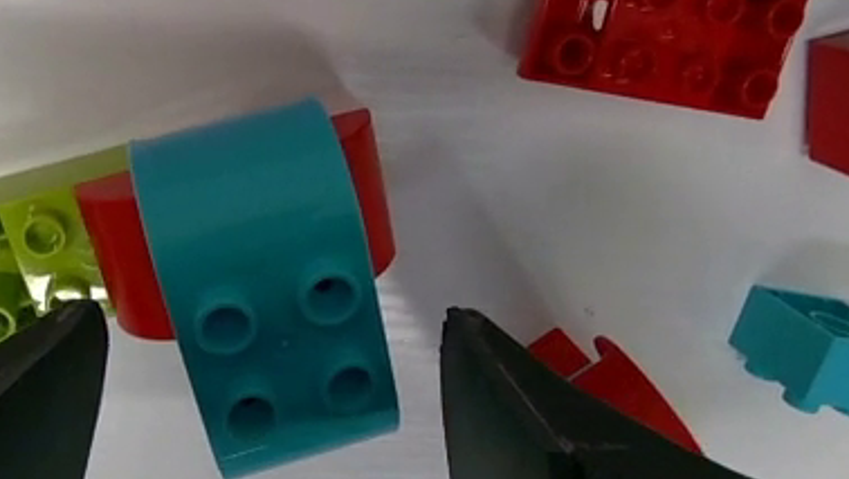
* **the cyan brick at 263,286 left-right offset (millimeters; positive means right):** +1
